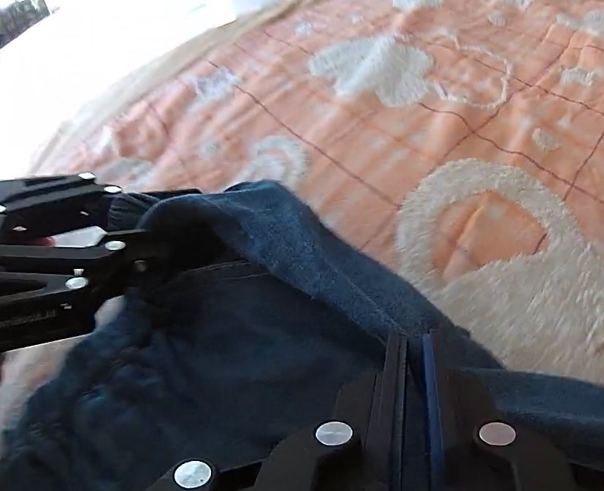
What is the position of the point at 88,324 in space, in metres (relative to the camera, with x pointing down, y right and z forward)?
(0.028, -0.080, 0.150)

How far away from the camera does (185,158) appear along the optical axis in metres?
0.352

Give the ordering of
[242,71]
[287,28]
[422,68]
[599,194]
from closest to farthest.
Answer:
[599,194]
[422,68]
[242,71]
[287,28]

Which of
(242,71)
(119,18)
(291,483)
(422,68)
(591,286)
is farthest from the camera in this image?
(119,18)

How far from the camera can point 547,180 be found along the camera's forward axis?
0.221 metres

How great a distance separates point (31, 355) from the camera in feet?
0.789

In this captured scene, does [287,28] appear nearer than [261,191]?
No

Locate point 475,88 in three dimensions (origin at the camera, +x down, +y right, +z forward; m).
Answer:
(-0.116, 0.123, 0.298)

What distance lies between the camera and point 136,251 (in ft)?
0.568

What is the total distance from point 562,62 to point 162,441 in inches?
14.73

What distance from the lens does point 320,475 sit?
0.222ft

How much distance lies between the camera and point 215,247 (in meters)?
0.190

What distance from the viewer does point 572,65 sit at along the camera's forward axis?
0.952 feet

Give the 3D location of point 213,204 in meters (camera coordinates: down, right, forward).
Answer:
(-0.016, -0.035, 0.176)

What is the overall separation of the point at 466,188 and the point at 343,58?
0.703 ft

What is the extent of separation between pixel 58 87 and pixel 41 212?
114.9 centimetres

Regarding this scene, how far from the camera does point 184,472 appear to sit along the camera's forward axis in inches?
2.74

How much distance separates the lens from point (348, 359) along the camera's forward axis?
161 mm

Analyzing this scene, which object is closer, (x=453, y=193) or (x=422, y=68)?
(x=453, y=193)

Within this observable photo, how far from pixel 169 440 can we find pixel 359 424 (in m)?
0.118

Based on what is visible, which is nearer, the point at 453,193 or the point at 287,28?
the point at 453,193

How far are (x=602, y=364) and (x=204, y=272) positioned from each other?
0.567ft

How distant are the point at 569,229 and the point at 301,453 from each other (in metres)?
0.186
